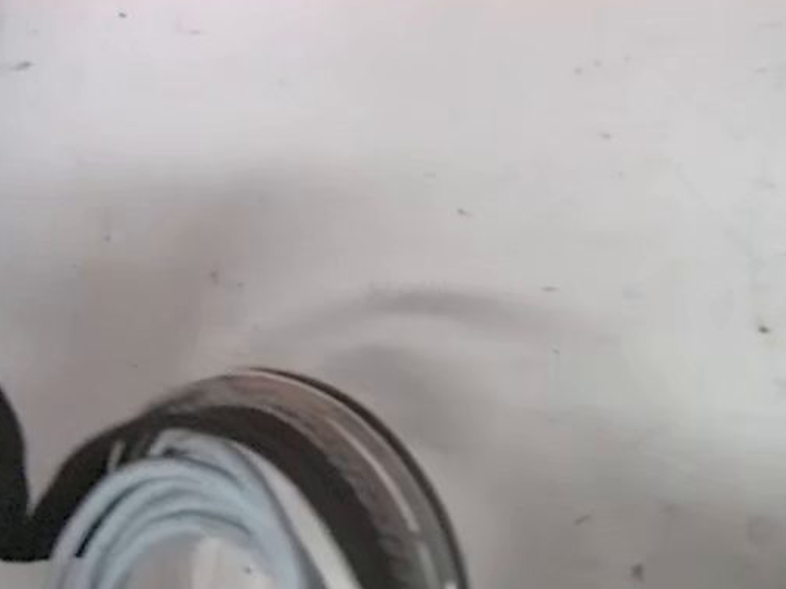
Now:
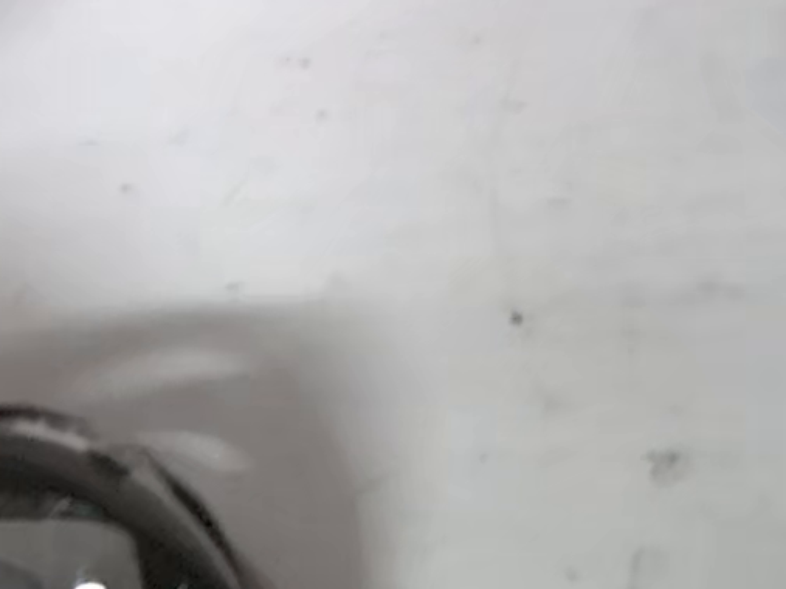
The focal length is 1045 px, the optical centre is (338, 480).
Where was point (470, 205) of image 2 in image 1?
[731, 249]
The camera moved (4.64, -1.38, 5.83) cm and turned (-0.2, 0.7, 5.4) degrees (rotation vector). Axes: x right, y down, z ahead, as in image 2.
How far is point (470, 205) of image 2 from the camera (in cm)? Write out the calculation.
Match in image 1: (731, 249)
Lens distortion: small, but non-square pixels can throw off triangulation
Estimated depth ~ 12.4 cm
